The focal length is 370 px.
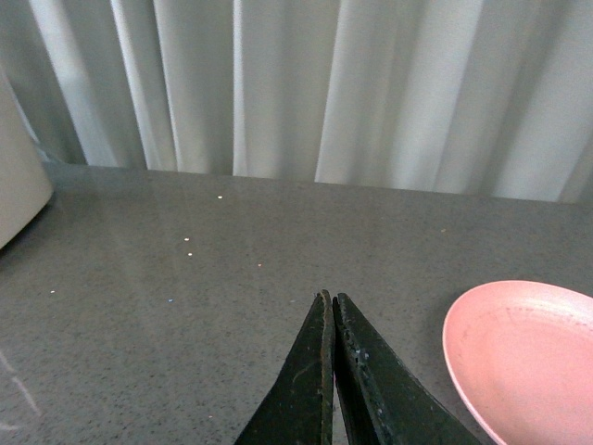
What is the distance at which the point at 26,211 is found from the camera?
531mm

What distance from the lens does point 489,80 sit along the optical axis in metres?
0.529

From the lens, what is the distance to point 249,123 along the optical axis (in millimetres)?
623

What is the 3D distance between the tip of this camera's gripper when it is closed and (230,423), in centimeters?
26.0

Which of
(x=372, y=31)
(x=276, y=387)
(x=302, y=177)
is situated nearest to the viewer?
(x=276, y=387)

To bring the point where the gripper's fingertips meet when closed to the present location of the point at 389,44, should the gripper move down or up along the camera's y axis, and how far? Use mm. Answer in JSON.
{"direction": "up", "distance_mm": 289}

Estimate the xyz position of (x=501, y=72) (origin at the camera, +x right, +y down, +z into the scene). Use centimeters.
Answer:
(29.4, -22.1, 52.3)

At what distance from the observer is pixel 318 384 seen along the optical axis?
0.066 m

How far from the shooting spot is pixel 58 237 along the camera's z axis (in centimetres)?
53.8

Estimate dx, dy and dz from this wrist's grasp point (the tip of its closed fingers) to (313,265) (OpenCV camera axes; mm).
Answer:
(14, 28, 381)

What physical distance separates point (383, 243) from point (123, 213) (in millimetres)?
410

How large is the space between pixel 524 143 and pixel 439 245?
9.12 inches

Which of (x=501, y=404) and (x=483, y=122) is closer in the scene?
(x=501, y=404)

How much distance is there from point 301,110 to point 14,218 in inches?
17.86

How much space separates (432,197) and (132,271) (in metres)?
0.488

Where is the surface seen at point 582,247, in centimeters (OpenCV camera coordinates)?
(40.4, 2.7, 51.5)

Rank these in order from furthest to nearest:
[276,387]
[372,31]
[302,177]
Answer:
[302,177]
[372,31]
[276,387]

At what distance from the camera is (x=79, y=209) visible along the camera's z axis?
605 mm

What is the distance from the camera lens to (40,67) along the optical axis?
647 millimetres

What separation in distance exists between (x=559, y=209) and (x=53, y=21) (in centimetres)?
86.2

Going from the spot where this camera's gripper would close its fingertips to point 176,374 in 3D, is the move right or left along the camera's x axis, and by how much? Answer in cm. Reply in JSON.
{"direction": "left", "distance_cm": 12.2}

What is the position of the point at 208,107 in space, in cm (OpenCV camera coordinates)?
(-15.0, -20.9, 63.8)

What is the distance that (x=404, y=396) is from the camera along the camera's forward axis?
63mm

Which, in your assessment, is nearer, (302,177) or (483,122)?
(483,122)

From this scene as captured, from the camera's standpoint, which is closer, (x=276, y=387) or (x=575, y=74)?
(x=276, y=387)

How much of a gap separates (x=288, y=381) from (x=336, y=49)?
0.556 meters

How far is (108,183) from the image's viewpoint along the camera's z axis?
2.250 feet
